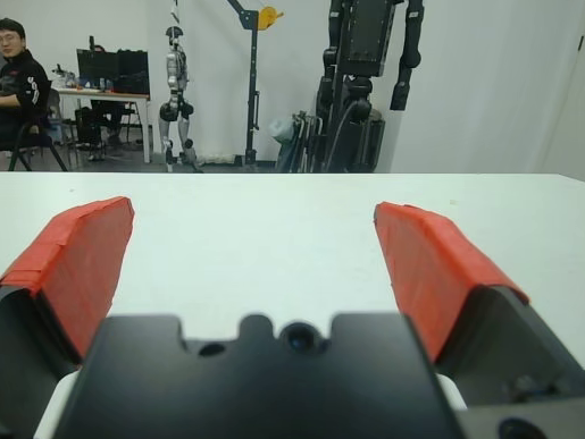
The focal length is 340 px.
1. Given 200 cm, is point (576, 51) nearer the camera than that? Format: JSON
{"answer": false}
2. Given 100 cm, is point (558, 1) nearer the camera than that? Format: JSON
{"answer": false}
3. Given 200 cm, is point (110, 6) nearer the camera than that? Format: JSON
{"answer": false}
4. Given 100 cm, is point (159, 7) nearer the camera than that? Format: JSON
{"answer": false}
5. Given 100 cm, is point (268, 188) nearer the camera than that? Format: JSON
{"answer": true}
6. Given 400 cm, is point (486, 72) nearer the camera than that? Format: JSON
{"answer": true}
